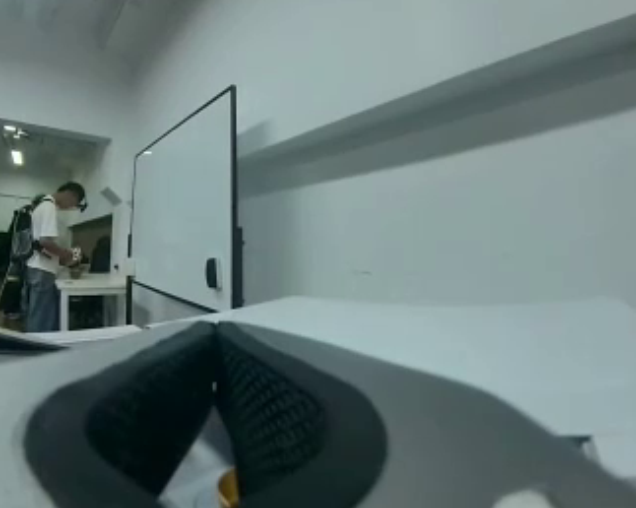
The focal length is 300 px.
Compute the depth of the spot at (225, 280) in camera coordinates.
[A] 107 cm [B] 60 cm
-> [A] 107 cm
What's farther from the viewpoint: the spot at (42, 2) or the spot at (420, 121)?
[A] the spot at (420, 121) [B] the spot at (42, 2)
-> [B] the spot at (42, 2)
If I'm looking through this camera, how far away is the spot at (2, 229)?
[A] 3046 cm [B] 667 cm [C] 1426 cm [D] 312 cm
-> [D] 312 cm
